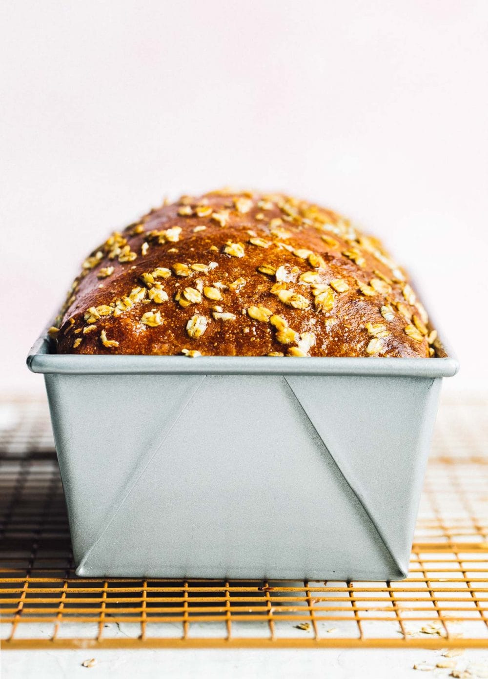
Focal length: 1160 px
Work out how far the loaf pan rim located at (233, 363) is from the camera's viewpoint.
333 mm

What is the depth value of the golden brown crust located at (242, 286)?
363 mm

